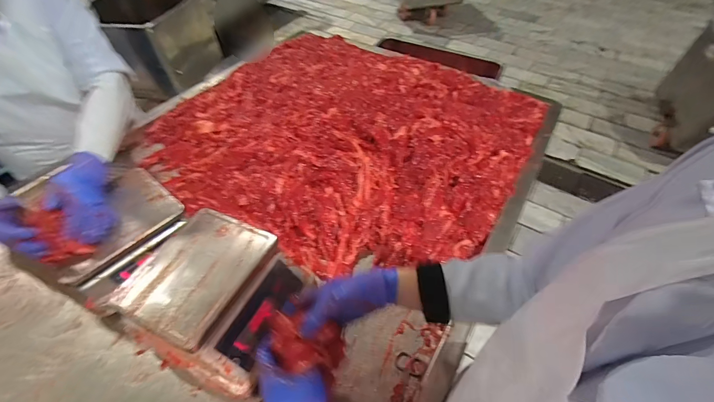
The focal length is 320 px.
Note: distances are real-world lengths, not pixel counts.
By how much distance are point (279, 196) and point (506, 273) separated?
491 mm

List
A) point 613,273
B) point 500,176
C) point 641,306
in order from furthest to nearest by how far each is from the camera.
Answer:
point 500,176 > point 613,273 > point 641,306

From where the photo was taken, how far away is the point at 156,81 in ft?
6.595

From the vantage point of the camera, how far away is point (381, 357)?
1.810 ft

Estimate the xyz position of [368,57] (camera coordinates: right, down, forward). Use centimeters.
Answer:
(4.0, -50.7, 111.2)

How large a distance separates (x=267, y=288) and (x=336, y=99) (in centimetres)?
55.9

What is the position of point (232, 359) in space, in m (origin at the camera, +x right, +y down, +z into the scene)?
(-0.186, 0.237, 0.472)

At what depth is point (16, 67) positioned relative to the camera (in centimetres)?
66.6

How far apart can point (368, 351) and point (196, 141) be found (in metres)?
0.707

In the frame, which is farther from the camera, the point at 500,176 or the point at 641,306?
the point at 500,176

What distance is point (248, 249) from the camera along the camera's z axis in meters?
0.525

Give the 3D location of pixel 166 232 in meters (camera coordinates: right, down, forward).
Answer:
(-0.379, 0.063, 0.628)

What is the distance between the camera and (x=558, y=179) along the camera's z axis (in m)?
1.899

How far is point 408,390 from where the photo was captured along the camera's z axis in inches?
20.11

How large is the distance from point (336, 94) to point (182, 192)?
1.552 ft

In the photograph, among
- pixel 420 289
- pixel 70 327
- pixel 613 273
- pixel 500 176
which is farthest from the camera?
pixel 500 176

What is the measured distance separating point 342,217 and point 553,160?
6.113 feet

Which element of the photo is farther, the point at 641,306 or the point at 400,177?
the point at 400,177

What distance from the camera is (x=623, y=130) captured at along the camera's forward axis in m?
2.159

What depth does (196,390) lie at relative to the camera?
1.715 feet

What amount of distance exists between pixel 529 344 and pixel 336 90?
31.58 inches

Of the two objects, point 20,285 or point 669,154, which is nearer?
point 20,285

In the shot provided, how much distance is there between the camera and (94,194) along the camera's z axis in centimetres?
59.7
